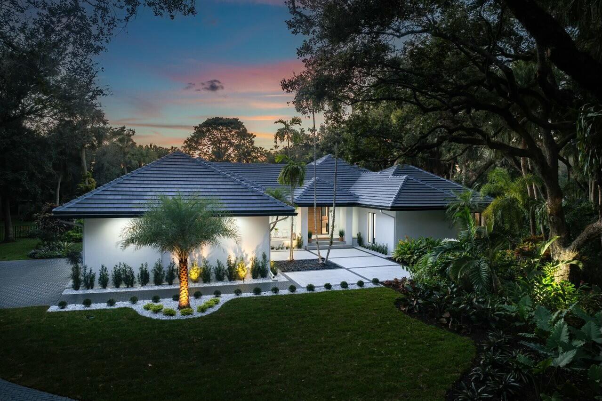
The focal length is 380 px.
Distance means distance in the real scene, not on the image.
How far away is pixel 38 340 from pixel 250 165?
58.2 ft

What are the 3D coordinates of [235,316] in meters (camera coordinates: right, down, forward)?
(-1.66, 2.94, 9.59)

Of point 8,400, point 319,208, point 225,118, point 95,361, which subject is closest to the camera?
point 8,400

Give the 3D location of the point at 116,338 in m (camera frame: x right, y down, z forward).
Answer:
(-3.98, 2.97, 8.18)

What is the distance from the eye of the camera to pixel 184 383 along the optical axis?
6.23 metres

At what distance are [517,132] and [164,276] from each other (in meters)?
12.0

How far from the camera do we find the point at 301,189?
21188mm

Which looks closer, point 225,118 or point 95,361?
point 95,361

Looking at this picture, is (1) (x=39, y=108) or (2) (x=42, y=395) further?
(1) (x=39, y=108)

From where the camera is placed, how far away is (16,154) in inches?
883

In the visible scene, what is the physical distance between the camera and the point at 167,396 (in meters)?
5.81

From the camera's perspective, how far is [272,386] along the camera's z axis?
6.15m

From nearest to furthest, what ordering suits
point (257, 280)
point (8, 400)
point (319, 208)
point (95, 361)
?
point (8, 400)
point (95, 361)
point (257, 280)
point (319, 208)

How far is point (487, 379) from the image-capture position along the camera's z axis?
20.7 ft

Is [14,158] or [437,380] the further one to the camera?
[14,158]

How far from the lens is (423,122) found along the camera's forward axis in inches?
579

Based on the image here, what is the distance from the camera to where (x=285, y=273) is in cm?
1488

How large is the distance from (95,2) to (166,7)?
1.16 metres

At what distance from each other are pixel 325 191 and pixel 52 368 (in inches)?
635

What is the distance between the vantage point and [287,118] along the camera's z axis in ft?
56.0

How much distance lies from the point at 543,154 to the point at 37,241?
2673 centimetres

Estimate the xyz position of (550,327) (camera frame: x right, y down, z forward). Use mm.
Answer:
(4403, 2239, 6688)

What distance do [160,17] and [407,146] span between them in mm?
7822
